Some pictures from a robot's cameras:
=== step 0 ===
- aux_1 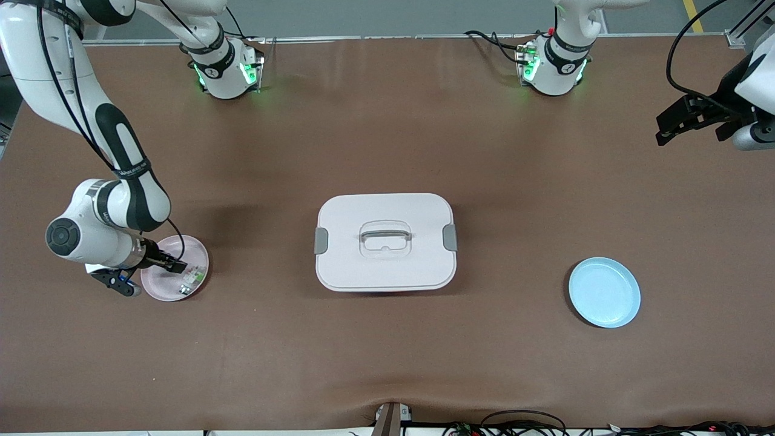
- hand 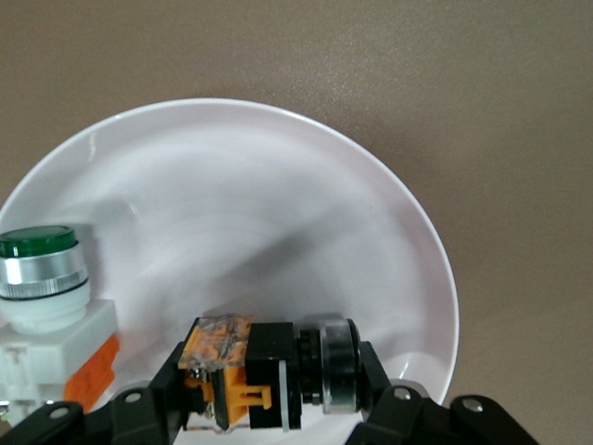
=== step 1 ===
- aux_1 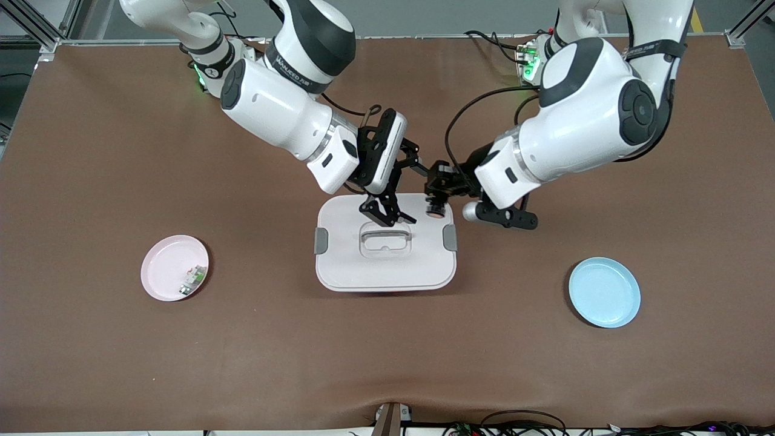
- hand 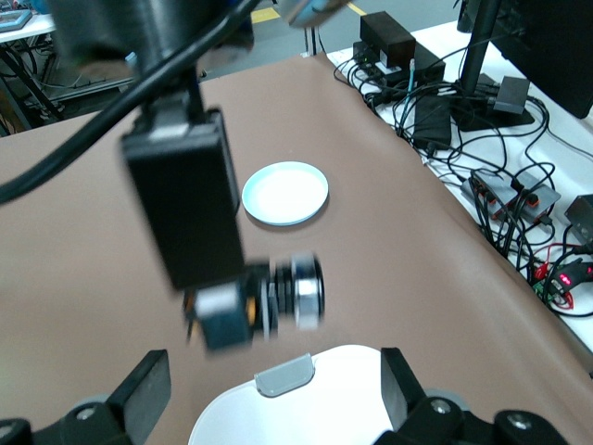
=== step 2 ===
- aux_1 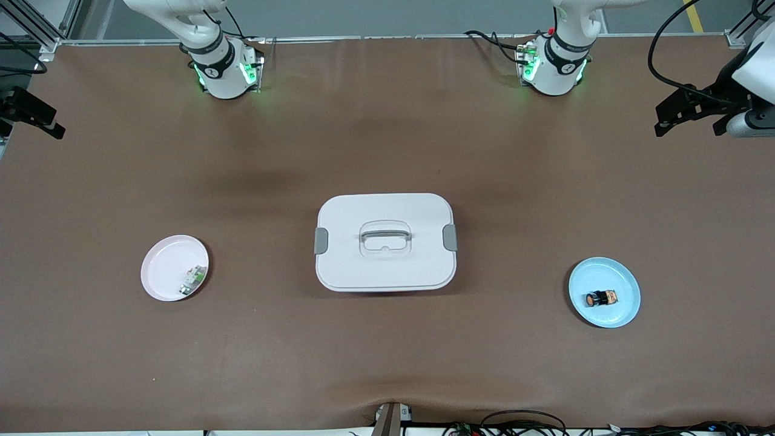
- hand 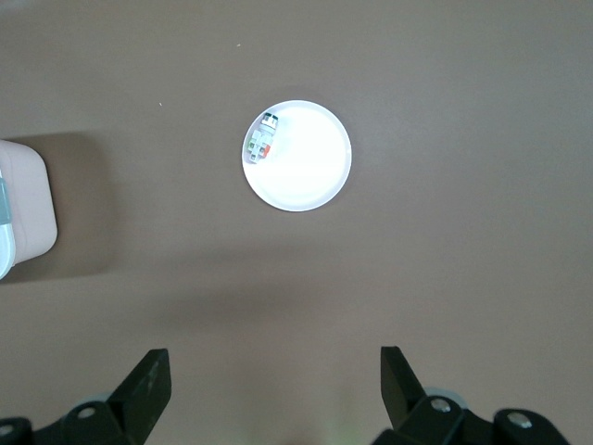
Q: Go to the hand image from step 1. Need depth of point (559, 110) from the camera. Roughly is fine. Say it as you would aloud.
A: Ninety centimetres
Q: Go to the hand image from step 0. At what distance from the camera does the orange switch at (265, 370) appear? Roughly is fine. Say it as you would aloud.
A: Twelve centimetres
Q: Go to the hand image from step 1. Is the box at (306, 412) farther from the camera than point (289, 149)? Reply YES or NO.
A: NO
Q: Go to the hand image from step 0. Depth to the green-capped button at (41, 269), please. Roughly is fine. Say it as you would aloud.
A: Twelve centimetres
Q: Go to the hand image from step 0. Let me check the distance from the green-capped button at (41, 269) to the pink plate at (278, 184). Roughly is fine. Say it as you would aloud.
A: Nine centimetres
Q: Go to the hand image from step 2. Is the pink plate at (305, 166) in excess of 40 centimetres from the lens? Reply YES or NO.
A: YES
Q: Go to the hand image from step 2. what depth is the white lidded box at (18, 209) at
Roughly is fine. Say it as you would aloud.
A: Fifty-four centimetres
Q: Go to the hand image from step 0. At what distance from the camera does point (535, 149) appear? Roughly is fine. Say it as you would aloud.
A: Fourteen centimetres
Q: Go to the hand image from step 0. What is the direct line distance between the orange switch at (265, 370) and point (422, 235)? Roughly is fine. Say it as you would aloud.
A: Eight centimetres
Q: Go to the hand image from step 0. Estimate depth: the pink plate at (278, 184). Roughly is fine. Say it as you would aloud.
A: Fourteen centimetres
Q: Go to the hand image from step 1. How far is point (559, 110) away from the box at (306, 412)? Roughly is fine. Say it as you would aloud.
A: Ninety-eight centimetres
